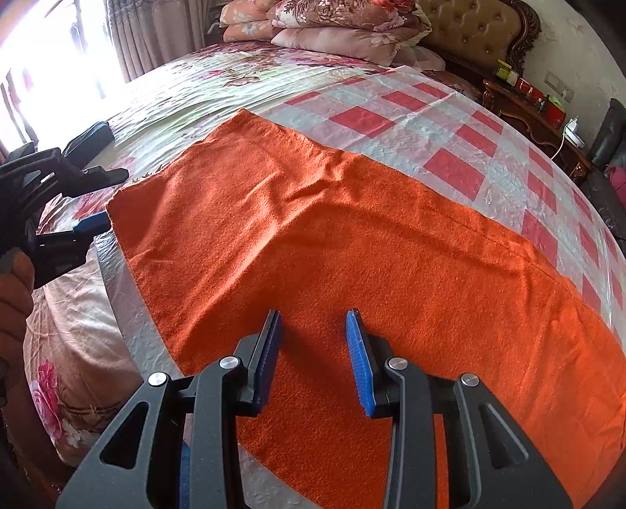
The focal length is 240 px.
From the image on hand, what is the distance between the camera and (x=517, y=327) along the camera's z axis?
0.11 m

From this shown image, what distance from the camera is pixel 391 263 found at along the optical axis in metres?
0.14

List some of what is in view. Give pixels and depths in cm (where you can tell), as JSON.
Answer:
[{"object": "checked sheet", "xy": [449, 172], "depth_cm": 19.3}, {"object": "orange pants", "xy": [352, 250], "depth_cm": 14.4}, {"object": "cluttered nightstand", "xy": [524, 98]}]

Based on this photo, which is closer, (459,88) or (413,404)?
(413,404)

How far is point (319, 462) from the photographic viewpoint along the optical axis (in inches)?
3.50

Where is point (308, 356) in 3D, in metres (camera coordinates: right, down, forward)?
(-0.003, 0.049, 0.117)

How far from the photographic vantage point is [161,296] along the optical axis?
13.0 centimetres

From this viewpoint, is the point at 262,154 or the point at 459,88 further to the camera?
the point at 459,88

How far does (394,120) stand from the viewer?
0.776 feet

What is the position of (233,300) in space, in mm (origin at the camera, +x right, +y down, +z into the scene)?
(-45, 22, 127)

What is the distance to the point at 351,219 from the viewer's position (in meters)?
0.15

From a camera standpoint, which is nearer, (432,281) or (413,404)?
(413,404)

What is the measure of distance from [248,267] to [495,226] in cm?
18.1

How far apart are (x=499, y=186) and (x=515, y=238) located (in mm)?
87

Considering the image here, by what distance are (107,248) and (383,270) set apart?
226 millimetres

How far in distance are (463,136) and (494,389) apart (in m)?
0.28

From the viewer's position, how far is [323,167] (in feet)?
0.57

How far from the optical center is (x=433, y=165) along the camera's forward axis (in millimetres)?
197
